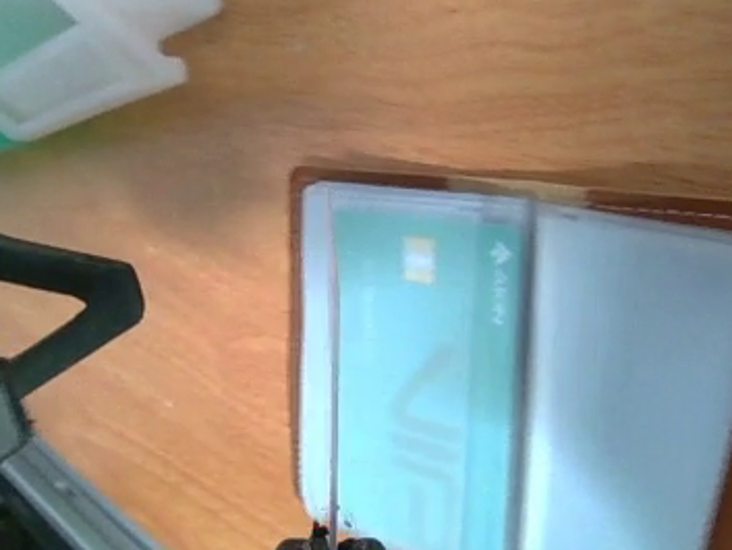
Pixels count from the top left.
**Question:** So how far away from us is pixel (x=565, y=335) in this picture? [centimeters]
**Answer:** Roughly 16.9 centimeters.

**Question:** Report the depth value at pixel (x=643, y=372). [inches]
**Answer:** The camera is 5.9 inches from pixel (x=643, y=372).

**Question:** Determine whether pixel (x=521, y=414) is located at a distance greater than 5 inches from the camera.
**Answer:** yes

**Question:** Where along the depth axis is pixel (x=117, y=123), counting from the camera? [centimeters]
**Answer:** That's 32.1 centimeters.

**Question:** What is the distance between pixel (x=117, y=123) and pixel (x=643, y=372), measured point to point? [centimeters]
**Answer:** Around 24.0 centimeters, point to point.

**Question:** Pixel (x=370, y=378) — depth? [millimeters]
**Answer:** The camera is 211 millimeters from pixel (x=370, y=378).

